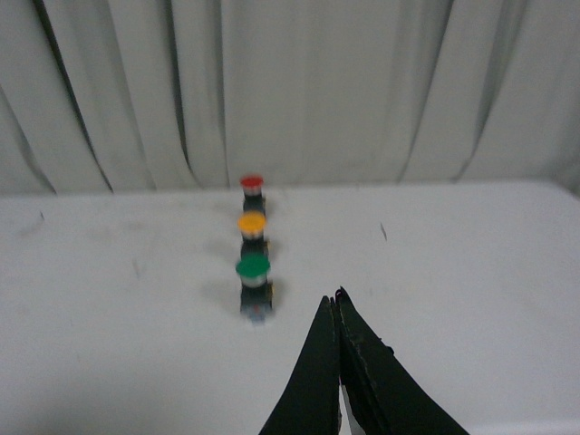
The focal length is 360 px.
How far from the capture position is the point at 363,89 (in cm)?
58.1

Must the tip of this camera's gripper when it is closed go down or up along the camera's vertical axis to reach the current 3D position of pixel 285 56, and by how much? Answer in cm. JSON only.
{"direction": "up", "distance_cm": 27.4}

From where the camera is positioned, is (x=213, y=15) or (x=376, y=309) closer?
(x=376, y=309)

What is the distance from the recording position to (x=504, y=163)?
68.5 cm

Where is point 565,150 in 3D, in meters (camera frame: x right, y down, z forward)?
(0.517, -0.134, 0.675)

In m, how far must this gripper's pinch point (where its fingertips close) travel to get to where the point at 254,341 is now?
0.33

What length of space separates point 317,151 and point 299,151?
0.03 m

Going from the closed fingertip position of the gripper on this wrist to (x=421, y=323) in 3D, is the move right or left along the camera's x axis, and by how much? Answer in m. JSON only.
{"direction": "right", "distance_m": 0.145}

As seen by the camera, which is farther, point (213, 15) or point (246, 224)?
point (213, 15)

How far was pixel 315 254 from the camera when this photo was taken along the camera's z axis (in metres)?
0.53

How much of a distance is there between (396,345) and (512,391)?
11.4cm

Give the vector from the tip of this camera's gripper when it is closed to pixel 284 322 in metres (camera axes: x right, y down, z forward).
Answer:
(-0.016, 0.095, 0.323)

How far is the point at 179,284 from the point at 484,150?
22.73 inches

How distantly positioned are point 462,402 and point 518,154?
0.52 metres

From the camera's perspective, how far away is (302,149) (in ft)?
2.13

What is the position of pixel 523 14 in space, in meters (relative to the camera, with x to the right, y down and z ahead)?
(0.346, -0.310, 0.534)

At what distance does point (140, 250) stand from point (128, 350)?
0.612ft

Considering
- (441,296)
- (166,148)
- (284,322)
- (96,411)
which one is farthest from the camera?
(166,148)

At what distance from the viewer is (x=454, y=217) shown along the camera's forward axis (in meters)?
0.61

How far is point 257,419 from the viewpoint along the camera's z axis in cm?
32.9

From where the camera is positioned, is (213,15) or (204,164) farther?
(204,164)

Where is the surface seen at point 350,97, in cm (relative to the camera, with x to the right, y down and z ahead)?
(9.7, -20.4, 59.0)

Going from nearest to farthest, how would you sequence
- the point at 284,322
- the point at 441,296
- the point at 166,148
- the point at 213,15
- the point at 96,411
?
the point at 96,411 → the point at 284,322 → the point at 441,296 → the point at 213,15 → the point at 166,148

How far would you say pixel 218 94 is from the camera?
58.8 centimetres

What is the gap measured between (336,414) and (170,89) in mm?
603

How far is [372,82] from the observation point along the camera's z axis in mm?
574

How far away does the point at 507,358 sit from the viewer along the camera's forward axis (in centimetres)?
37.9
